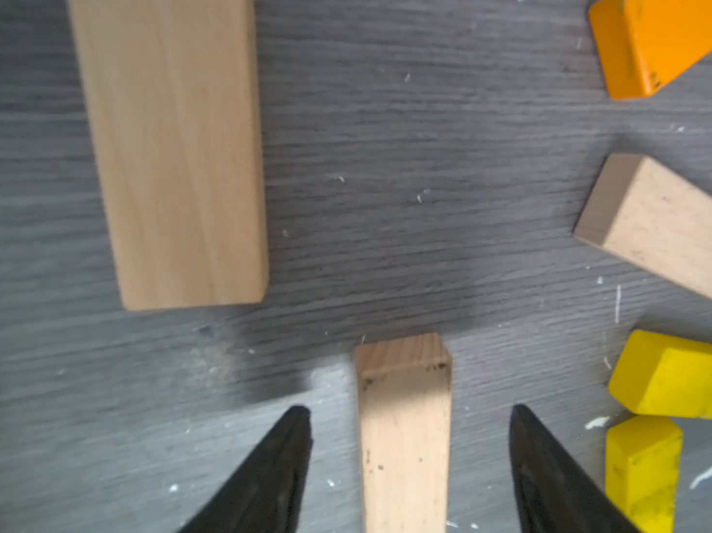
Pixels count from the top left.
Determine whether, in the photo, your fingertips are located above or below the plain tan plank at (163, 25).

In the photo, the fingertips are below the plain tan plank at (163, 25).

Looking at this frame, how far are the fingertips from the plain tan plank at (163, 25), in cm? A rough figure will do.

I estimate 10 centimeters.

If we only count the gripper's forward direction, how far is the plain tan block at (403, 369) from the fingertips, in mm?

Still 5 millimeters.

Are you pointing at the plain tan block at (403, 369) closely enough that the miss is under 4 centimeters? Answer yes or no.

Yes

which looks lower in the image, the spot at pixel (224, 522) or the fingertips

In the image, the spot at pixel (224, 522) appears lower than the fingertips.

